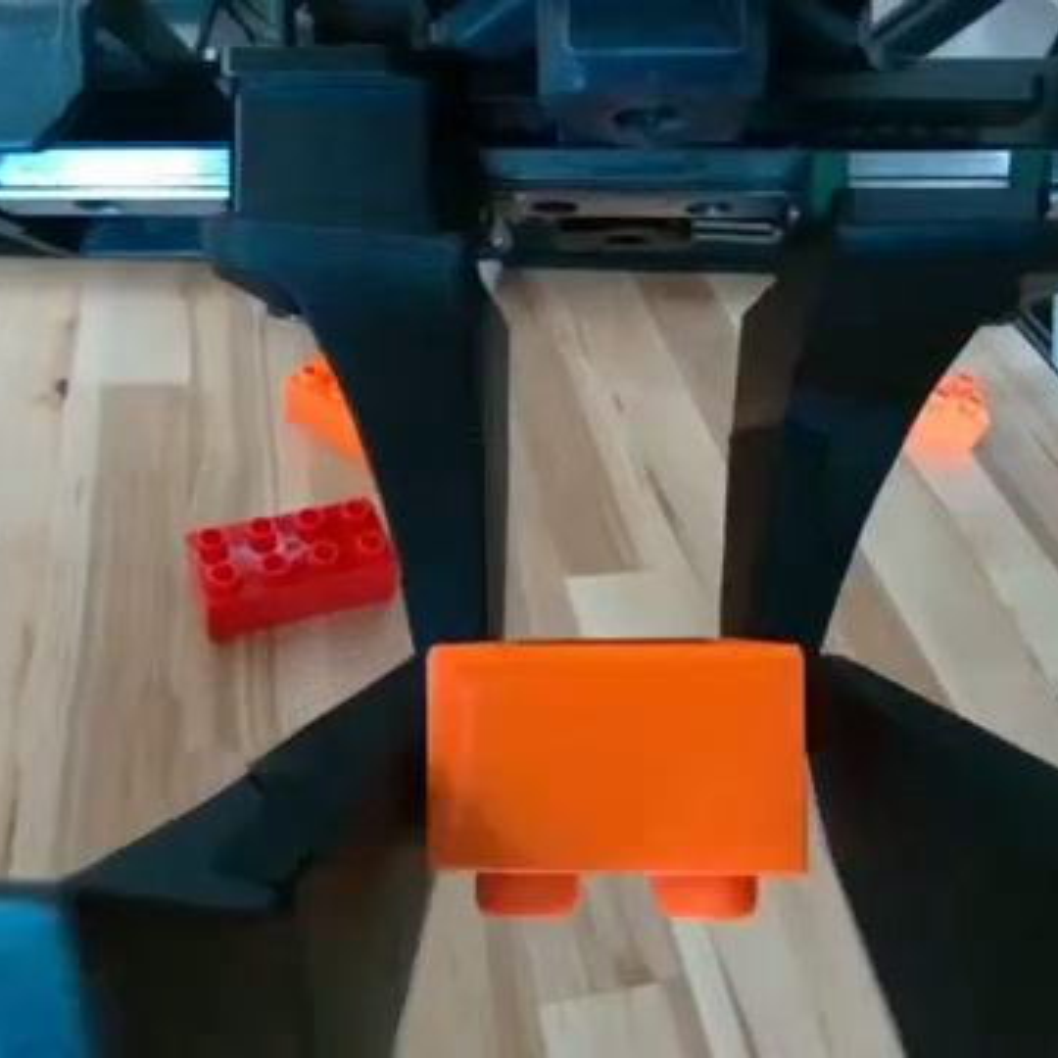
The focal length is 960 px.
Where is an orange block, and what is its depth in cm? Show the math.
Position in the image: (612, 747)
Opposite edges: (617, 642), (617, 871)
Size in the image = 871 - 642 = 229 px
Real size ≈ 2.1 cm
Depth = focal length · real size / size in the image = 960 · 2.1 / 229 = 8.8 cm
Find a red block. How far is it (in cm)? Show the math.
Position in the image: (286, 568)
Opposite edges: (280, 515), (304, 615)
Size in the image = √((304 - 280)² + (615 - 515)²) = 103 px
Real size ≈ 3.5 cm
Depth = focal length · real size / size in the image = 960 · 3.5 / 103 = 32.6 cm
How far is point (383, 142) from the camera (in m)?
0.107
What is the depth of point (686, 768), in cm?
8.8
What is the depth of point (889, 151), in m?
0.121
